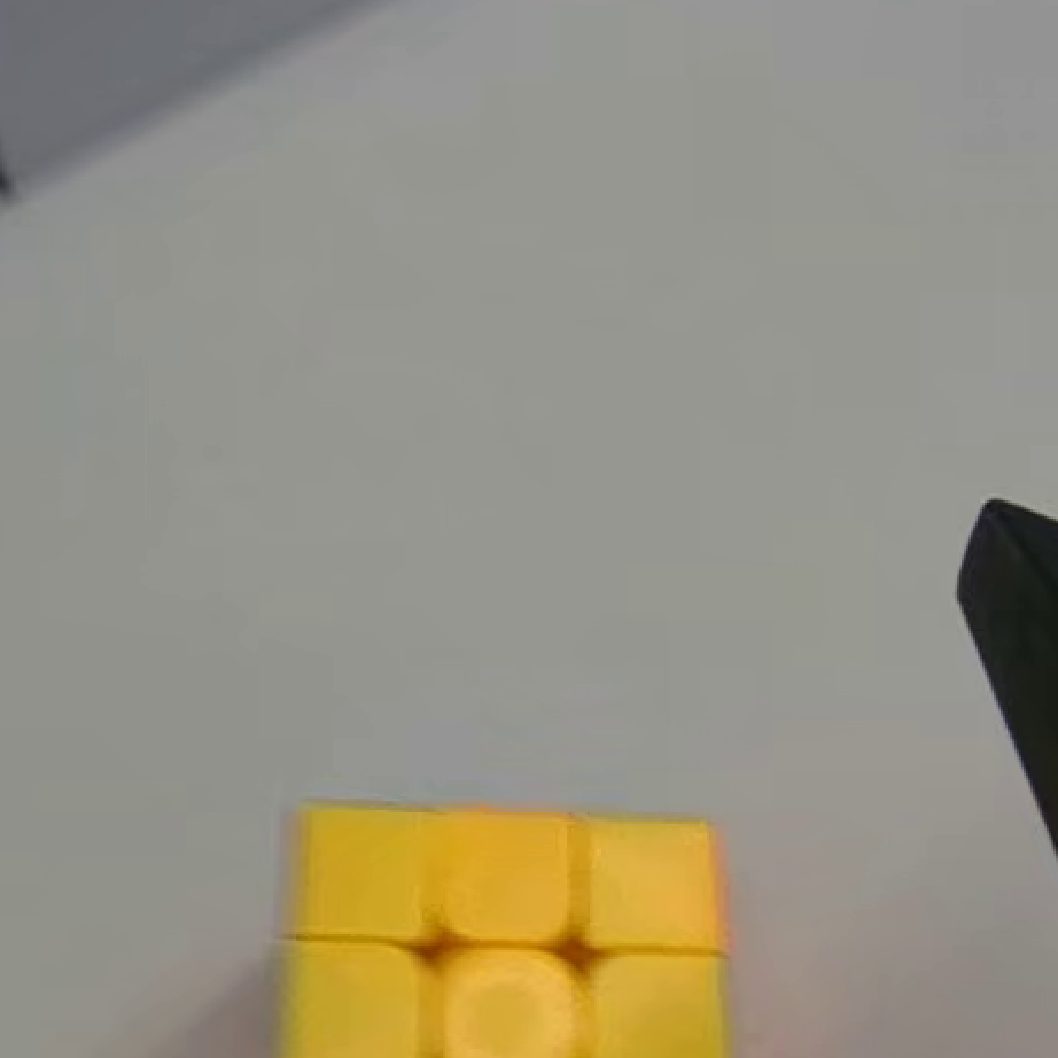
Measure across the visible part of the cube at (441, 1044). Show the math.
Actual size ≈ 5.4 cm
Opposite edges: (280, 1040), (728, 1052)
Apparent size = √((728 − 280)² + (1052 − 1040)²) = 448 px
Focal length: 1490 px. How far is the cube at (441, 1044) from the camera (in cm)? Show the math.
Distance from the camera = focal length × actual size / apparent size = 1490 × 5.4 / 448 = 18.0 cm
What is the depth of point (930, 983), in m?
0.242
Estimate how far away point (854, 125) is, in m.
0.327
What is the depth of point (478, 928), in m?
0.186
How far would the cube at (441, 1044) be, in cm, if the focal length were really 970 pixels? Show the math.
Distance from the camera = focal length × actual size / apparent size = 970 × 5.4 / 448 = 11.7 cm
